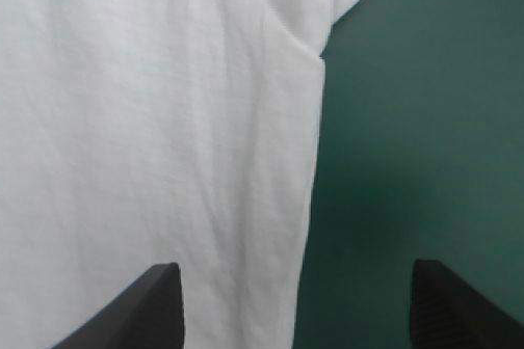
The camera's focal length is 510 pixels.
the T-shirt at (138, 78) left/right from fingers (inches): 2 left
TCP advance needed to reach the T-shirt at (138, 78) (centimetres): 6
